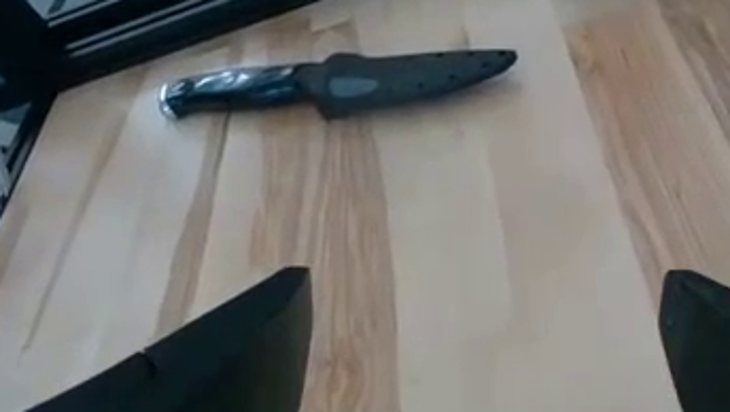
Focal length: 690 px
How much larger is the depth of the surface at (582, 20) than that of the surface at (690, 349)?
by 0.216m
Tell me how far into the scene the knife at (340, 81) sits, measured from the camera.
0.328m, roughly.
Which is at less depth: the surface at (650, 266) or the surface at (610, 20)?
The surface at (650, 266) is the nearer one.
